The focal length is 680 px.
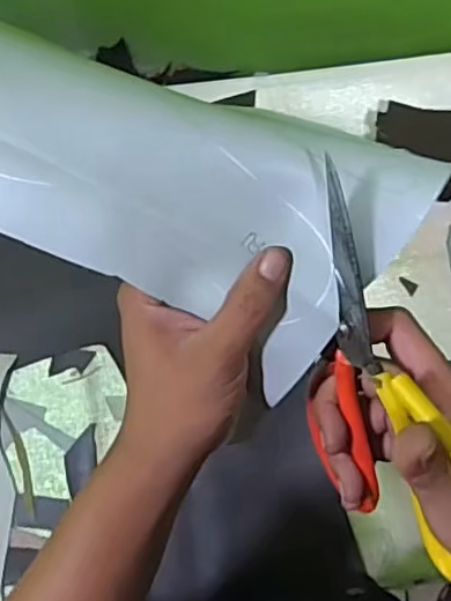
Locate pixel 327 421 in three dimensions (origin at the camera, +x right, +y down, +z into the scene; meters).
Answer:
(0.055, 0.063, 0.369)

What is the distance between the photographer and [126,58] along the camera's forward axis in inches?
60.96

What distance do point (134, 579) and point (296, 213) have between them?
0.21 m

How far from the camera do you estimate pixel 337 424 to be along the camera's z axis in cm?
36.9

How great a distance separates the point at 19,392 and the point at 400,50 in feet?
3.42

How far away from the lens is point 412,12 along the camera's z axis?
1.25 metres

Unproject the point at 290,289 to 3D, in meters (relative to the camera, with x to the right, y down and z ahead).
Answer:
(0.033, -0.007, 0.342)

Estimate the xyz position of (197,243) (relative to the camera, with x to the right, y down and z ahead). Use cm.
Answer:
(-1.4, -3.0, 34.1)

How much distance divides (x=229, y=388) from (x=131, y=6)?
1294 millimetres

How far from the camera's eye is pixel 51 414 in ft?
2.50

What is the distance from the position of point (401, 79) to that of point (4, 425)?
2.049ft

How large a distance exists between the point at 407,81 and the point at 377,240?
586 millimetres

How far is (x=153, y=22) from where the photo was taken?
1.46 m

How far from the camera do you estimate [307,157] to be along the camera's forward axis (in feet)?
1.07

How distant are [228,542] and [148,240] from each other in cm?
48.9

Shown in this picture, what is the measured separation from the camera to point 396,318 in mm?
351

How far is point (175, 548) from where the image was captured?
736mm

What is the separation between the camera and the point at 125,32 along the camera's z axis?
149.8cm
